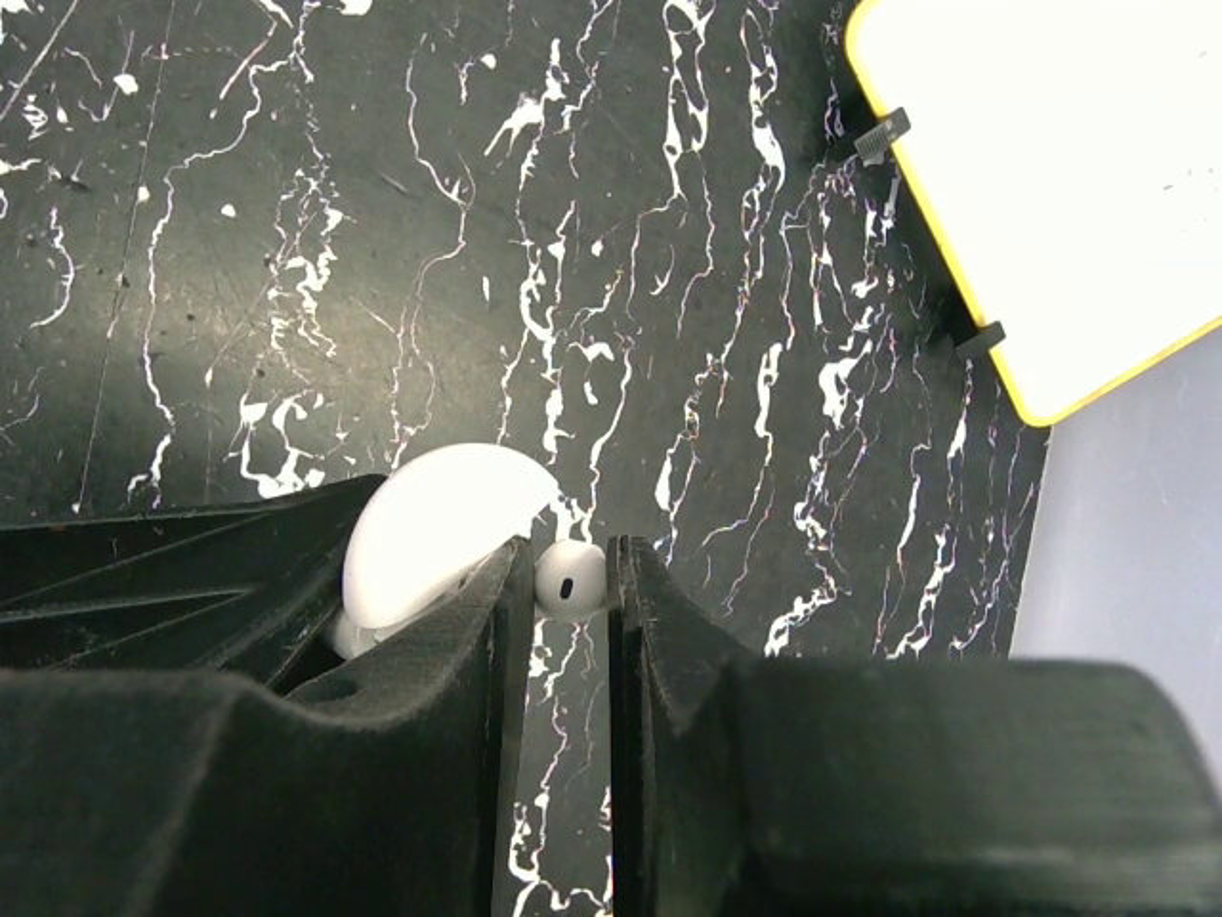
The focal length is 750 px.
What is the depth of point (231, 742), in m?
0.032
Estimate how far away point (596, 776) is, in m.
0.380
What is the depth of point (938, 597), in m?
0.516
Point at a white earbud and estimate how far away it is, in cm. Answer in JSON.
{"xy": [569, 572], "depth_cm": 13.9}
